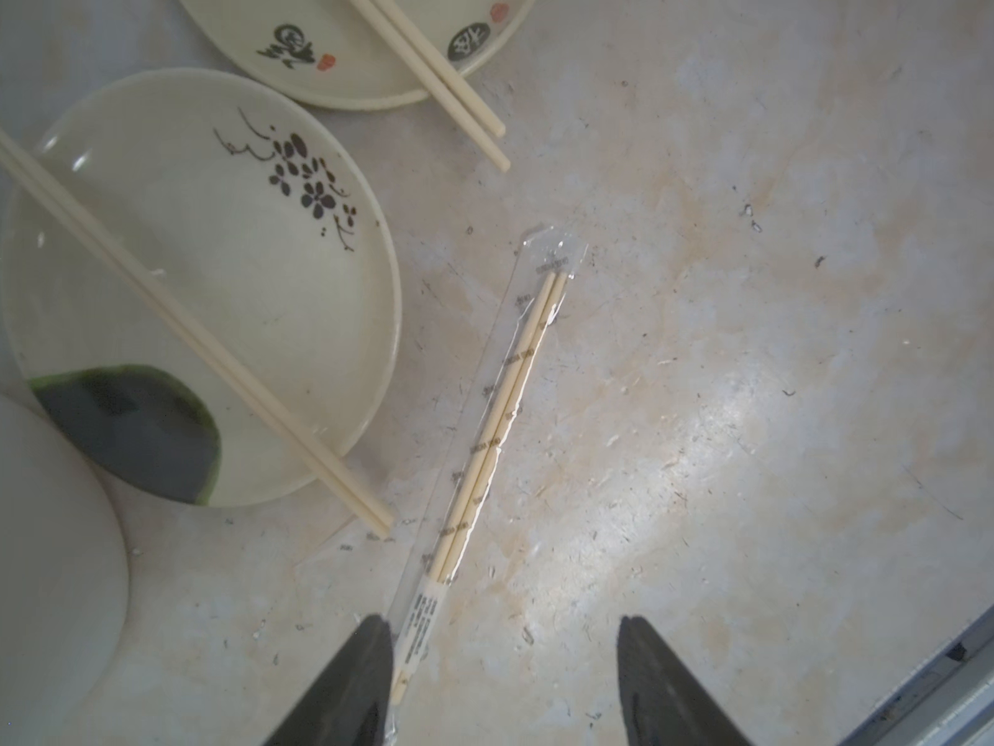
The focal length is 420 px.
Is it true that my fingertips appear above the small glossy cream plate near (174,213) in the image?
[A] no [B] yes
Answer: [A] no
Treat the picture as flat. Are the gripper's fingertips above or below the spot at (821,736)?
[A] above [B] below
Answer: [A] above
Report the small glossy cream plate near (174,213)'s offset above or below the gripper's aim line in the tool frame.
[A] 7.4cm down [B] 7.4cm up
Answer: [B] 7.4cm up
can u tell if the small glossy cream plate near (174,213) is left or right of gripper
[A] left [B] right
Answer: [A] left
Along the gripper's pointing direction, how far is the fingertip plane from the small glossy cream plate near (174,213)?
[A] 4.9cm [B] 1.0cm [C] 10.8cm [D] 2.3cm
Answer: [C] 10.8cm
